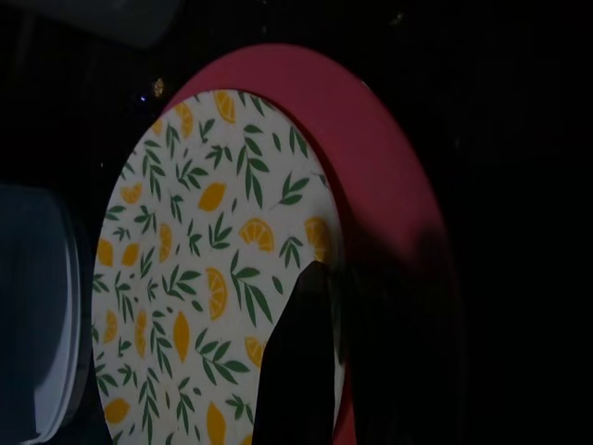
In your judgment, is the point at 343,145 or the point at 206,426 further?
the point at 206,426

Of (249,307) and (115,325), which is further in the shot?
(115,325)

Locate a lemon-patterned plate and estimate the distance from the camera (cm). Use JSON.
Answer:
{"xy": [204, 278], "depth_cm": 16.0}

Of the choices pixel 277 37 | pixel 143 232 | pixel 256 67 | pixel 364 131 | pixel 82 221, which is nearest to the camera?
pixel 364 131

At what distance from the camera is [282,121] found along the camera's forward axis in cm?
13.0

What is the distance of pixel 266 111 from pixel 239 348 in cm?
8.8

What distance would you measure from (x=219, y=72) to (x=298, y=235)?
3.10 inches

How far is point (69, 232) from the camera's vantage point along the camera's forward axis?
0.29 meters

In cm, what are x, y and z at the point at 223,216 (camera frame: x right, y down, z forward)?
(-3.1, -0.2, 15.6)

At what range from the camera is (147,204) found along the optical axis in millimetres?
194

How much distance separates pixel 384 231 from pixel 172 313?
116 mm

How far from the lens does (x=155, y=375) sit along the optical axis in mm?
180

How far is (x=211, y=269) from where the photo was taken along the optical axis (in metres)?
0.16

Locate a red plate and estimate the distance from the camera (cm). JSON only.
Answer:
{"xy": [397, 240], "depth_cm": 9.7}

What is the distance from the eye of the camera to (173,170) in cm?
18.0

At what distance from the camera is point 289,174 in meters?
0.13

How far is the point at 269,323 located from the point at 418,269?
0.06m

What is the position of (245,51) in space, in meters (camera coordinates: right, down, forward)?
(-0.021, -0.064, 0.142)

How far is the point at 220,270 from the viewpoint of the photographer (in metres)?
0.15
